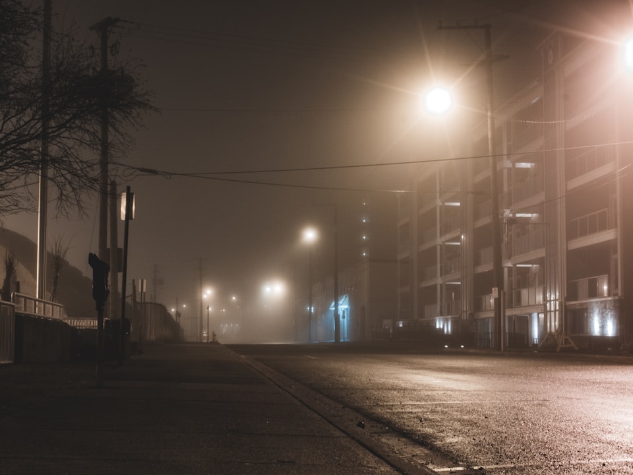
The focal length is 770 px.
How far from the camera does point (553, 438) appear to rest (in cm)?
728

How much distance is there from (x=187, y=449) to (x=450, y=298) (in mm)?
56389

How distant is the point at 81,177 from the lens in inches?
403

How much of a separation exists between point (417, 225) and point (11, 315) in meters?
50.8

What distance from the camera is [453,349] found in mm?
36697

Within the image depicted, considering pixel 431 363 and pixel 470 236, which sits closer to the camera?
pixel 431 363

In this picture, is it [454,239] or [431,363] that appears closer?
[431,363]

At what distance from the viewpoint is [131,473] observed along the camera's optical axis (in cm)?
554

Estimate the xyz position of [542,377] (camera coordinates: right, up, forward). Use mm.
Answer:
(4454, -2764, 15351)

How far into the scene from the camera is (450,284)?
60980 millimetres

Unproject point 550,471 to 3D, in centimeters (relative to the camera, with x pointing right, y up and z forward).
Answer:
(172, -172, 572)

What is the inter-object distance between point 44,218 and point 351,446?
18174mm

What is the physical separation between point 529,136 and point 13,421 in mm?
38909

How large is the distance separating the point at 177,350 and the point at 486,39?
61.9ft

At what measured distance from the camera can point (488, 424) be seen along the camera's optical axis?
27.3 ft

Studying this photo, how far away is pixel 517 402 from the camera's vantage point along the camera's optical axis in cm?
1046

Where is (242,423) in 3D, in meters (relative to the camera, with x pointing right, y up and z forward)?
(-0.80, -2.04, 8.46)

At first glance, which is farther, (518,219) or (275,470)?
(518,219)

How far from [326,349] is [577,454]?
29949 millimetres

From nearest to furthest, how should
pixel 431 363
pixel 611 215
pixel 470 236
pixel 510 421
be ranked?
pixel 510 421, pixel 431 363, pixel 611 215, pixel 470 236

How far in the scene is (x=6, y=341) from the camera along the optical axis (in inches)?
685

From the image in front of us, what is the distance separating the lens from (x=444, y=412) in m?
9.49

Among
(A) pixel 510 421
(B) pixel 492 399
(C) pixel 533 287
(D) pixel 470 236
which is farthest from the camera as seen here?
(D) pixel 470 236
